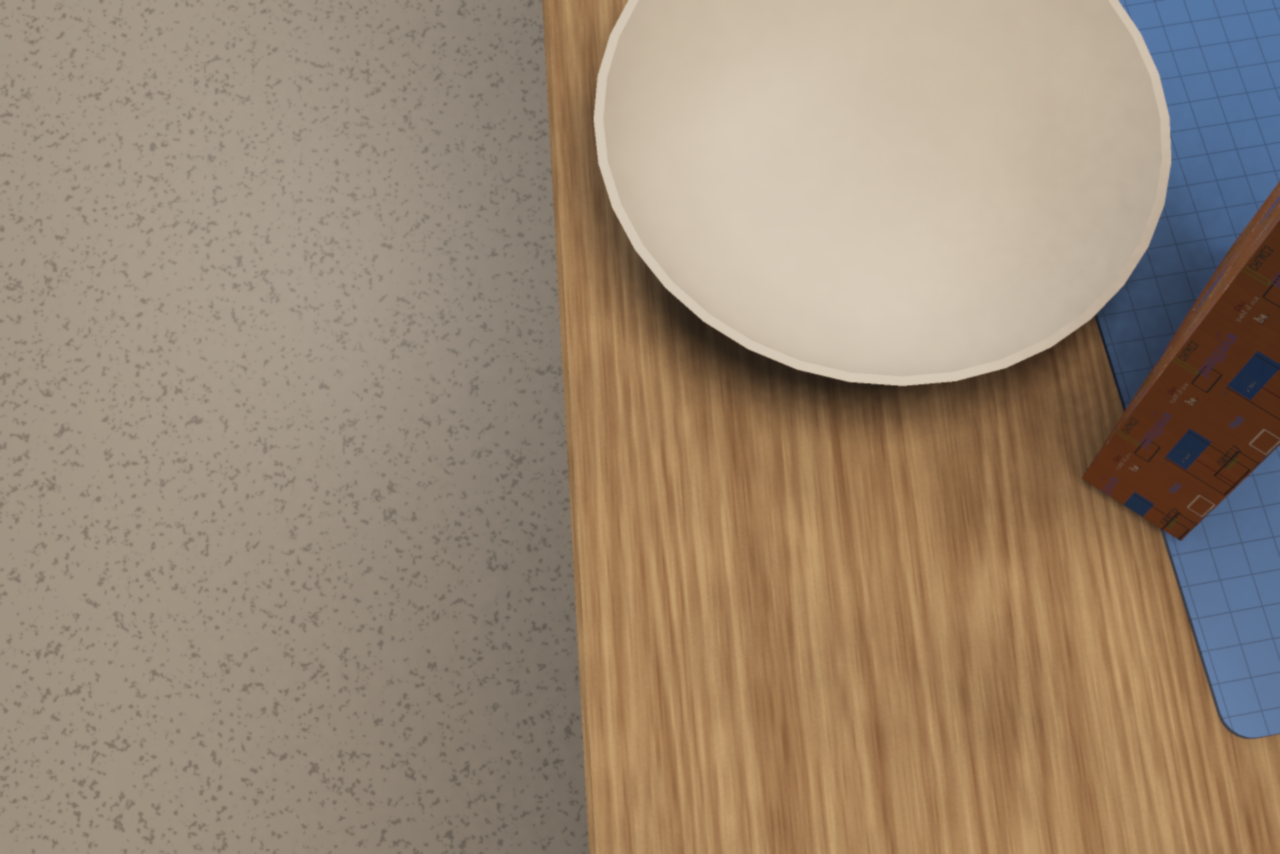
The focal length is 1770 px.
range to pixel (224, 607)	122 centimetres
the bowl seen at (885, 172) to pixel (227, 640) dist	75 centimetres
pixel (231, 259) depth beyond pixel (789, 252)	72 centimetres
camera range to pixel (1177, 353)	47 centimetres
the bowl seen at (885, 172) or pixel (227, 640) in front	the bowl seen at (885, 172)
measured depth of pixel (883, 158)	61 centimetres
